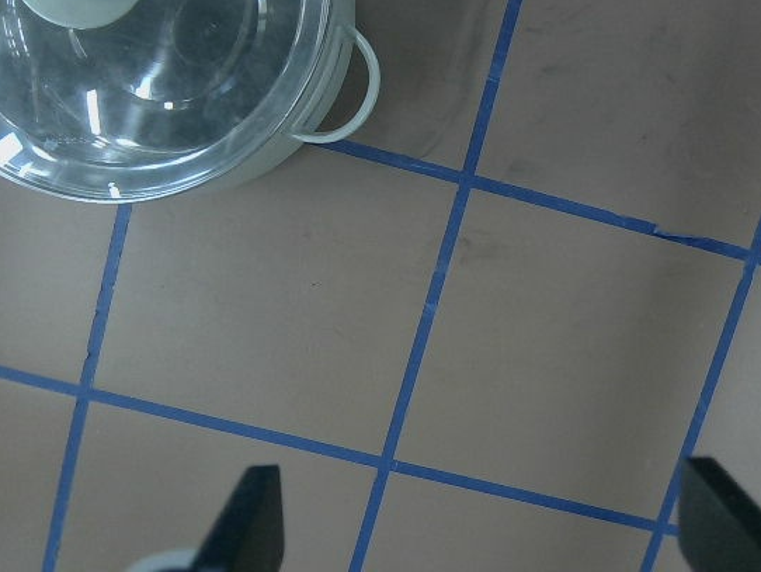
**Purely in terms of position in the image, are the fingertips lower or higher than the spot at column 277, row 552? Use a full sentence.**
The fingertips are higher in the image.

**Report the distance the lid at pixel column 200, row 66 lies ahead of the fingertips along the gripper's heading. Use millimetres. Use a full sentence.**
Along the tool axis, the lid at pixel column 200, row 66 sits beyond the tool tip by 260 mm.

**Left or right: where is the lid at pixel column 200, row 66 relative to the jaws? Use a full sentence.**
The lid at pixel column 200, row 66 lies to the gripper's left.

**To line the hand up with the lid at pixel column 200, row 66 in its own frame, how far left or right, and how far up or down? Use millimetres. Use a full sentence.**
To center the lid at pixel column 200, row 66 on the tool axis, the gripper moves 154 mm left and 140 mm up.

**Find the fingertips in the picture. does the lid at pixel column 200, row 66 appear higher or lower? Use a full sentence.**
In the picture, the lid at pixel column 200, row 66 appears higher than the fingertips.

